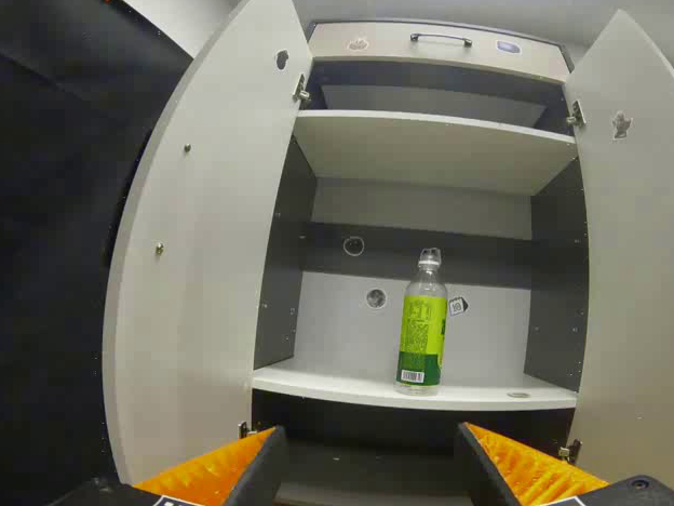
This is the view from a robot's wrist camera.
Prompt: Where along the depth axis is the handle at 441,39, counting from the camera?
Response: 51.3 centimeters

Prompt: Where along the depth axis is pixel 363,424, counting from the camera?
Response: 59.1 centimeters

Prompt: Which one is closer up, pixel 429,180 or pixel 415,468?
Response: pixel 415,468

